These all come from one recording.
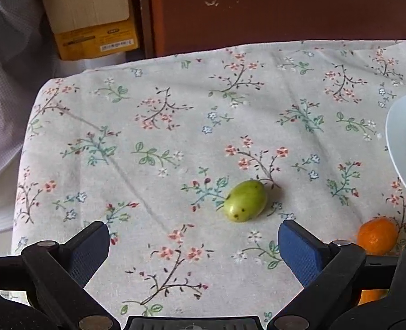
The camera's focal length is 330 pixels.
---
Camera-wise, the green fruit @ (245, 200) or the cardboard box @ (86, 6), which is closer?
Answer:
green fruit
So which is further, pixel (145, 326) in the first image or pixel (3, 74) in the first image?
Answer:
pixel (3, 74) in the first image
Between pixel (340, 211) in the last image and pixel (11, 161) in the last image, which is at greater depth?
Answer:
pixel (11, 161) in the last image
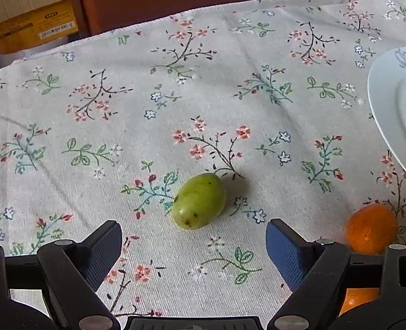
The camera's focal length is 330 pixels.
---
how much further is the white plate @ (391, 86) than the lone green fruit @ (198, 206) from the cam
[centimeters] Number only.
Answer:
7
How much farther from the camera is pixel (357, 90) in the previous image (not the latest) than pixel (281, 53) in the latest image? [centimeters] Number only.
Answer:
5
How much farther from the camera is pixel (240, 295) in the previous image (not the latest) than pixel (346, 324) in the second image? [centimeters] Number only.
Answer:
16
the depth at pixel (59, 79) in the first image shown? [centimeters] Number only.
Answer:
33
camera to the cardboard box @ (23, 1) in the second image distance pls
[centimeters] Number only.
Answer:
34
